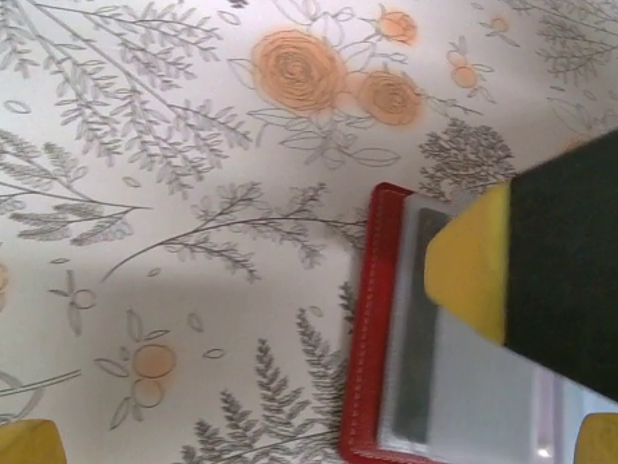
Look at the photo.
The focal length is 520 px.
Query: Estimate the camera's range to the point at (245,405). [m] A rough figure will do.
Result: about 0.17 metres
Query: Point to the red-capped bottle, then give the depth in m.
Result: not in the image
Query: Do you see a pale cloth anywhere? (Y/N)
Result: Y
